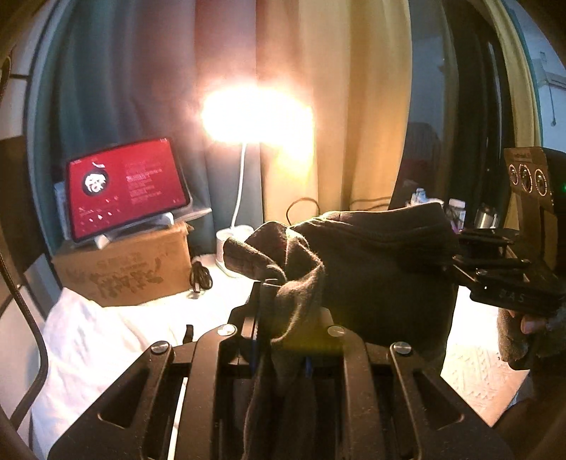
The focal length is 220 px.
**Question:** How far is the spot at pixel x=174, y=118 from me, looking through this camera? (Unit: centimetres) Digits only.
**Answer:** 32.5

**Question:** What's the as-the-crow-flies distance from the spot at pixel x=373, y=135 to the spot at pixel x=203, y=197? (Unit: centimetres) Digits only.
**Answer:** 41.4

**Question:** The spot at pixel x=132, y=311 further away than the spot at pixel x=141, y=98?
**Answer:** no

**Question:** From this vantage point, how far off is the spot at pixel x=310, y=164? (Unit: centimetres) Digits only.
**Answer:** 42.6

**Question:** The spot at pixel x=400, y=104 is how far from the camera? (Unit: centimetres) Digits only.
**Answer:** 38.7

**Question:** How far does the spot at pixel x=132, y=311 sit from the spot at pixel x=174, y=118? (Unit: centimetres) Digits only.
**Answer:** 33.7

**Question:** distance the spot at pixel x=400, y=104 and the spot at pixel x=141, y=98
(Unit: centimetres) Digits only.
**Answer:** 56.4

